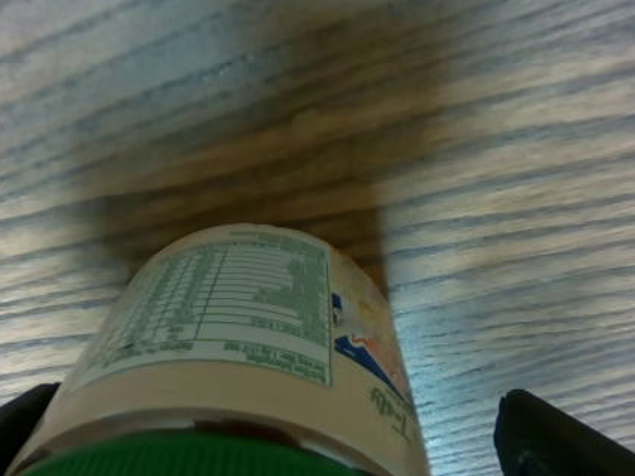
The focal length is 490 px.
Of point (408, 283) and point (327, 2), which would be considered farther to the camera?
point (408, 283)

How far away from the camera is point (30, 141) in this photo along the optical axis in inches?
3.98

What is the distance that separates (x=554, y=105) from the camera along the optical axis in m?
0.099

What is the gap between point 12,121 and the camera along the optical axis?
0.325 feet

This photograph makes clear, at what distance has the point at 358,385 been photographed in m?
0.072

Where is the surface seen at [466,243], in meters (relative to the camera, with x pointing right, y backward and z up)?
(0.034, -0.112, -0.001)

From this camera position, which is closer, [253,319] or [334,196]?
[253,319]

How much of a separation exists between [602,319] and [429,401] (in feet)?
0.156

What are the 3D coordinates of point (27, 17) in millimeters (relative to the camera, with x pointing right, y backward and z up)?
(-56, -90, 43)

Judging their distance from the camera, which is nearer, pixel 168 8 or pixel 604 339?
pixel 168 8

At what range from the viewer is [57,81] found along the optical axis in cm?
9.6

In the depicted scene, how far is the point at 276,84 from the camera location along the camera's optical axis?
0.317 feet

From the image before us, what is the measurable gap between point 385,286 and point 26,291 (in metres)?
0.089

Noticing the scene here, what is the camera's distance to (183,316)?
0.077m

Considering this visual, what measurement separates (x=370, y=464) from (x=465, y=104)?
0.232ft

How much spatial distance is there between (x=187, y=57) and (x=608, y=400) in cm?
13.5

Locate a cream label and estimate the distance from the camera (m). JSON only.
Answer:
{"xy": [241, 321], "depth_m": 0.076}

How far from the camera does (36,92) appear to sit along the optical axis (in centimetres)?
9.7
